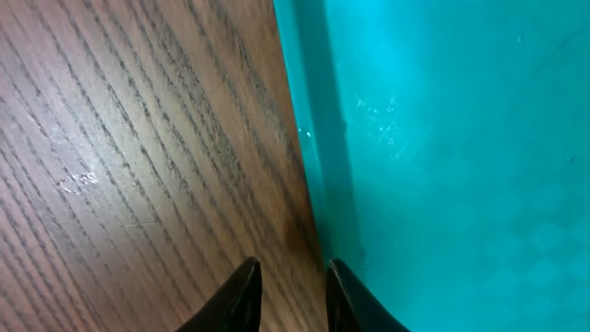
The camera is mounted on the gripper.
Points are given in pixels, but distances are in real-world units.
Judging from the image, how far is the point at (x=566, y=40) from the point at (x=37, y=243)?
197 millimeters

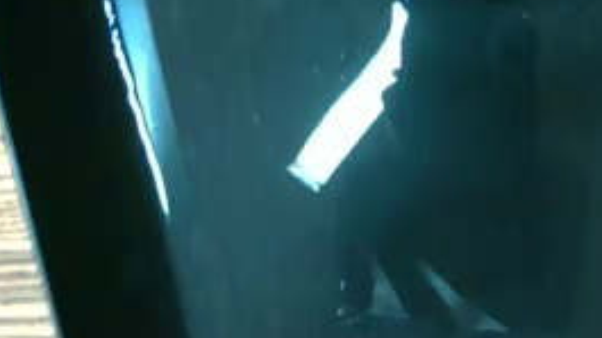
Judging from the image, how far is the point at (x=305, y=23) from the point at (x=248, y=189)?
39 millimeters

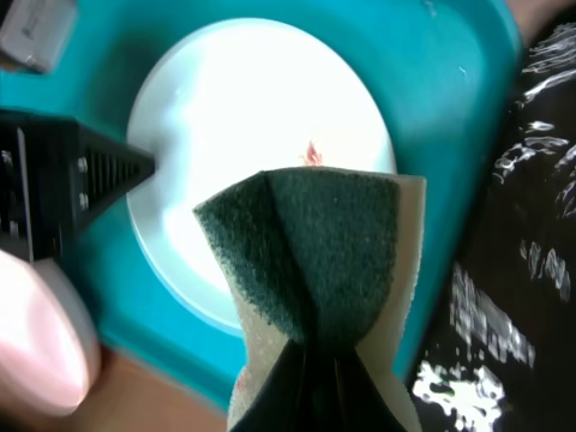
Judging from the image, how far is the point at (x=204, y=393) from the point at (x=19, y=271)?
204 millimeters

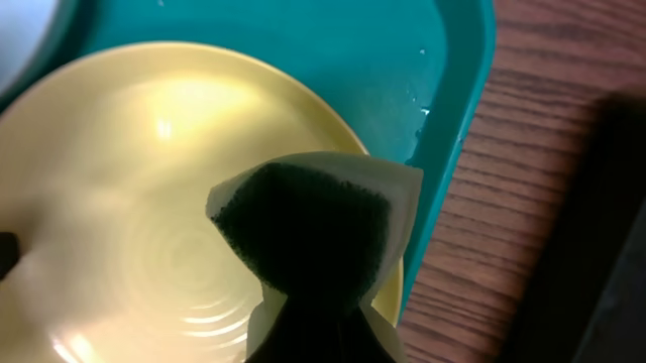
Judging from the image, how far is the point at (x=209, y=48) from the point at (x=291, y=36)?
37 millimeters

